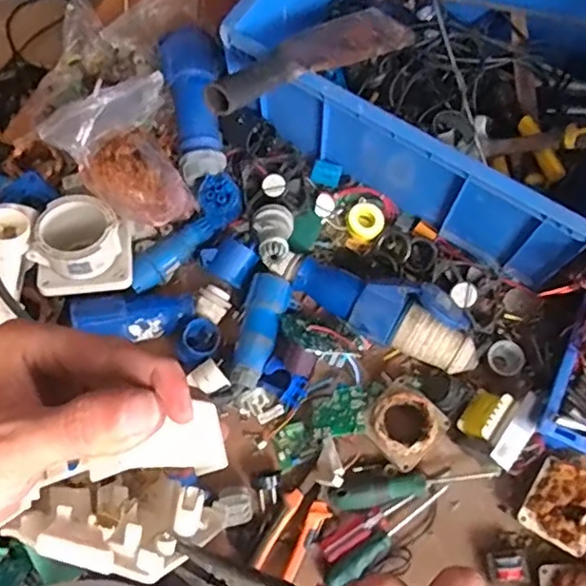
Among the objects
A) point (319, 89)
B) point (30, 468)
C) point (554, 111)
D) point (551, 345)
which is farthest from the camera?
point (554, 111)

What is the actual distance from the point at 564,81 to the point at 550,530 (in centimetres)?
58.0

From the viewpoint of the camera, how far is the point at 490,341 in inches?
29.54

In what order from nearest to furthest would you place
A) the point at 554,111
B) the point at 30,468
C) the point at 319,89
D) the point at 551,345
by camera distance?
the point at 30,468
the point at 319,89
the point at 551,345
the point at 554,111

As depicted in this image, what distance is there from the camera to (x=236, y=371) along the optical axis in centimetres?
70.3

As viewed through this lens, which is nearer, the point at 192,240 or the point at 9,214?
the point at 9,214

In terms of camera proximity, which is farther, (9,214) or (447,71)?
(447,71)

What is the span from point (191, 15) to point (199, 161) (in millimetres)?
313

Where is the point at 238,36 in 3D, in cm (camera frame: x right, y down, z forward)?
(-6.3, -29.5, 69.3)

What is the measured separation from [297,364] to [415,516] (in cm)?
22.2

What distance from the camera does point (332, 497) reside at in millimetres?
693

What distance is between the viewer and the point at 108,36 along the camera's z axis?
87.9 cm

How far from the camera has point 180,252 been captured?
0.764 m

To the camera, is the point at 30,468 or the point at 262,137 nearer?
the point at 30,468

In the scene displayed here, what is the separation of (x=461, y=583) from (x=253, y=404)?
0.522 m

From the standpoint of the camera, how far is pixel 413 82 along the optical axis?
31.53 inches

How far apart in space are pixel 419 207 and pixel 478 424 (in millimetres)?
282

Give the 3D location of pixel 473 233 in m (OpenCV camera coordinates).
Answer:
(0.234, -0.077, 0.783)

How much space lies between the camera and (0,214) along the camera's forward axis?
26.76 inches

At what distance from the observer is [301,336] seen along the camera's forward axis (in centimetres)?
69.1

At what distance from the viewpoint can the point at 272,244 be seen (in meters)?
0.714

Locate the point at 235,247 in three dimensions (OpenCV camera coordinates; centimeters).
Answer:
(-7.3, -5.7, 76.5)

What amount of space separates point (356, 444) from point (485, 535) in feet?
0.581
